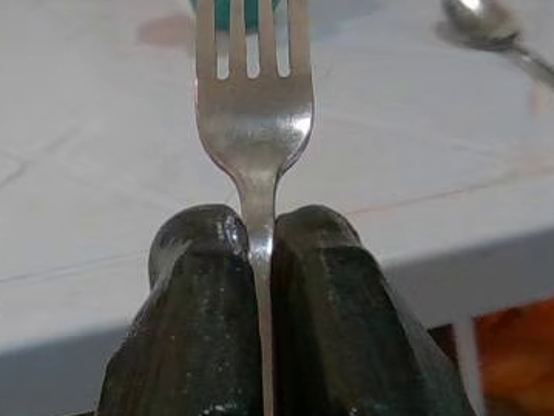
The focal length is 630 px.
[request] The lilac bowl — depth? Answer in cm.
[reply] Not in this picture.
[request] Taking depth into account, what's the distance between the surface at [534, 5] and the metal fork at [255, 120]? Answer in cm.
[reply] Around 39.6 cm.
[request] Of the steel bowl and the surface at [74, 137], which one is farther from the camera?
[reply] Not in view.
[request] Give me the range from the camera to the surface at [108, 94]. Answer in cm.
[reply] Around 36.8 cm.
